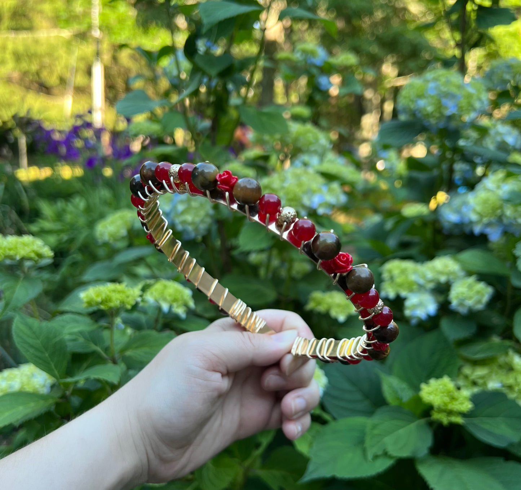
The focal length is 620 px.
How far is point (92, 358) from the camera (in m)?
0.330
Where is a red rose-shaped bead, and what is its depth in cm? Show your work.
Pixel: (338, 264)
Edges: (322, 268), (352, 260)
Apparent size = sqrt((352 - 322)**2 + (268 - 260)**2) = 31 px
Real size ~ 1.4 cm
Distance = focal length * real size / apparent size = 620 * 1.4 / 31 = 28.0 cm
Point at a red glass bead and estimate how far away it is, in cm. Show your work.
Pixel: (269, 207)
Edges: (264, 223), (272, 194)
Apparent size = sqrt((272 - 264)**2 + (223 - 194)**2) = 30 px
Real size ~ 1.4 cm
Distance = focal length * real size / apparent size = 620 * 1.4 / 30 = 28.9 cm
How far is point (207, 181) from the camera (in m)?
0.286
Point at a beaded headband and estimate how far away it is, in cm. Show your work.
Pixel: (280, 226)
Edges: (140, 170), (391, 341)
Apparent size = sqrt((391 - 140)**2 + (341 - 170)**2) = 304 px
Real size ~ 14.3 cm
Distance = focal length * real size / apparent size = 620 * 14.3 / 304 = 29.2 cm
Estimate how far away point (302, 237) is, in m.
0.280
